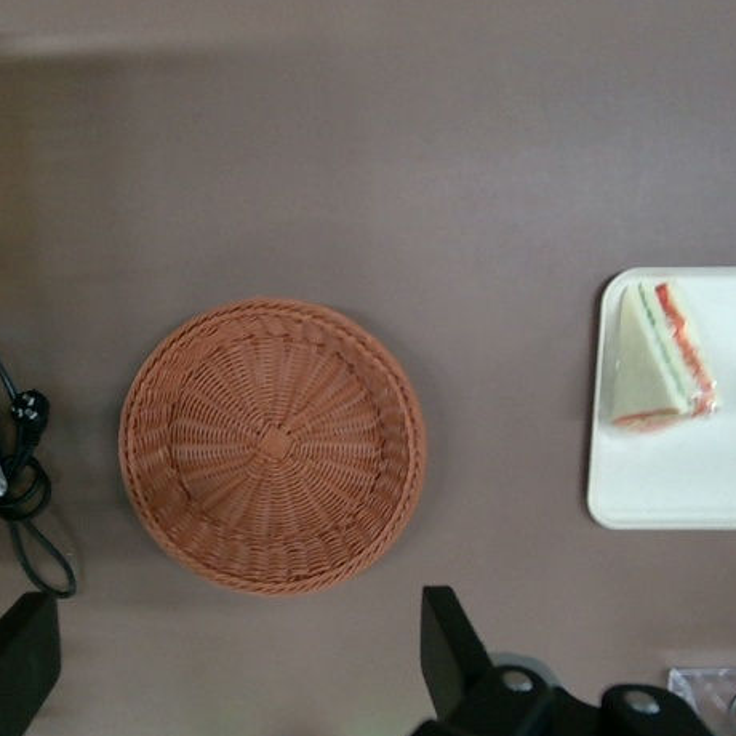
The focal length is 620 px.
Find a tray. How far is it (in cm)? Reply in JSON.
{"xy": [704, 472], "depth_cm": 63.8}
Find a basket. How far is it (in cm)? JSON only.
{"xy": [271, 447], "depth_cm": 63.1}
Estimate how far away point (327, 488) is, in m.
0.637
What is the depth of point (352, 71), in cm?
57.9
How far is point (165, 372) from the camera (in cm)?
59.4
